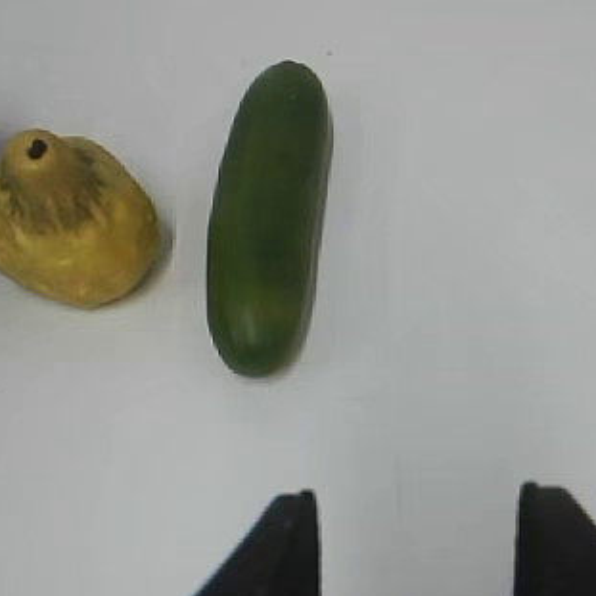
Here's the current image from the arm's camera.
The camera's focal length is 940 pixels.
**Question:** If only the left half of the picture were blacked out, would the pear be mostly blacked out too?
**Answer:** yes

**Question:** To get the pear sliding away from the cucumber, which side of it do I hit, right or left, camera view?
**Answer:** right

